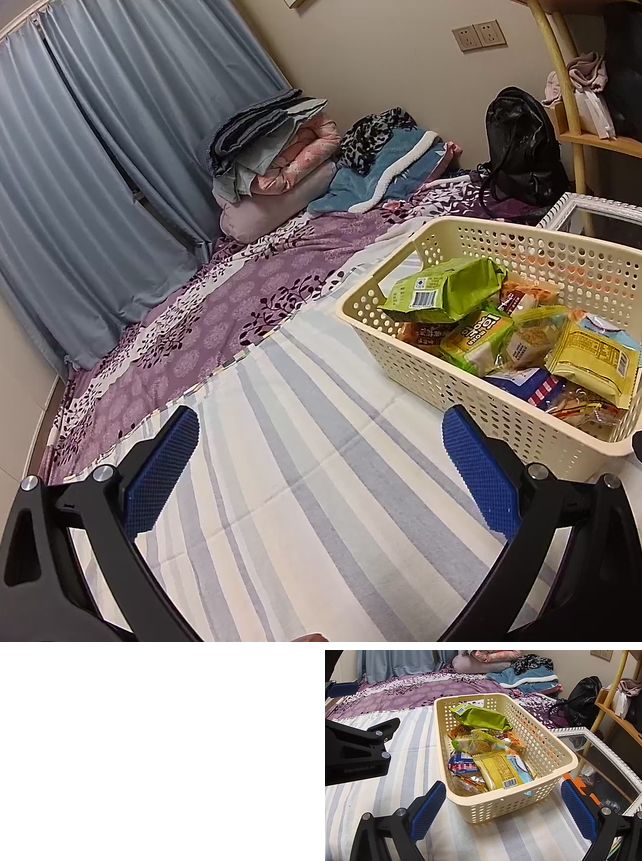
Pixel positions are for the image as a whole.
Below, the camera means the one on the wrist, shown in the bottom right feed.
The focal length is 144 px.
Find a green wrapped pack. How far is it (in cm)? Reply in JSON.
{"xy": [483, 719], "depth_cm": 29.9}
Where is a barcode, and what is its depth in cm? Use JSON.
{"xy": [509, 783], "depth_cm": 18.7}
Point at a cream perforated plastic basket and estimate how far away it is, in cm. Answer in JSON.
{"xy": [504, 808], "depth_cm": 19.7}
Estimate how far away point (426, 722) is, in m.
0.420
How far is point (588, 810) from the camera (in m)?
0.066
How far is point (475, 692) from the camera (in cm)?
86.3
